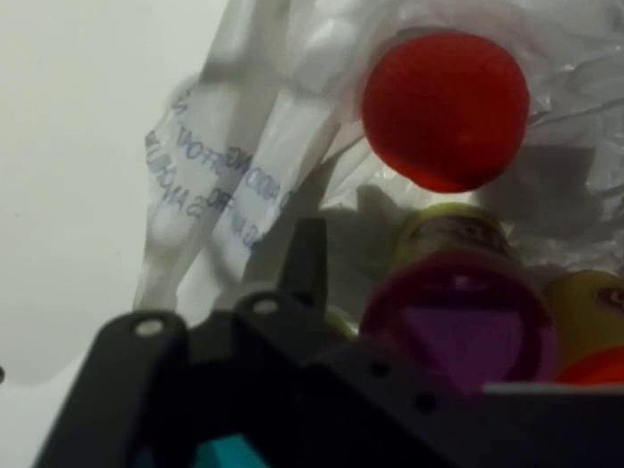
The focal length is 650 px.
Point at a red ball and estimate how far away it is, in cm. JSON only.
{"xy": [446, 87], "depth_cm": 16.4}
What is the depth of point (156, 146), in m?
0.159
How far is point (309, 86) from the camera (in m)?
0.173
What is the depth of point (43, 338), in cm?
24.9
